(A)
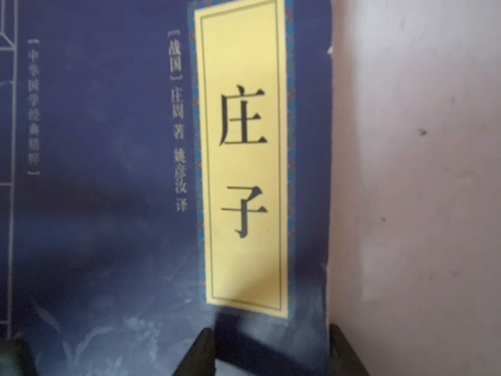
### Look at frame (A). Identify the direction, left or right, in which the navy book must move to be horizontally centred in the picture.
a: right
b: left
a

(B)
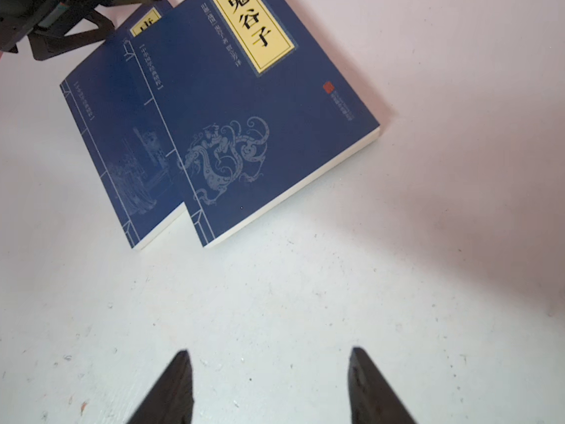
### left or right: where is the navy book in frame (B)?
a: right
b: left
b

